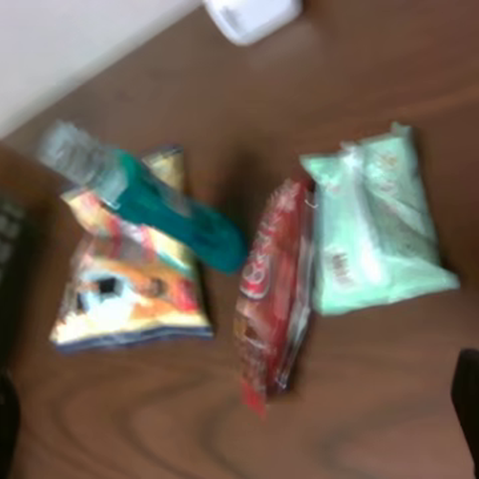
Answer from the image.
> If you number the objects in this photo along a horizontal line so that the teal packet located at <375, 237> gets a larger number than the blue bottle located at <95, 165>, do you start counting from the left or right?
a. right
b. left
b.
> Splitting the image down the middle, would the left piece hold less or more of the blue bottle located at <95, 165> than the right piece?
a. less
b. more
b.
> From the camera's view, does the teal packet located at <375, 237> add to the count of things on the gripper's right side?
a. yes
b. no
a.
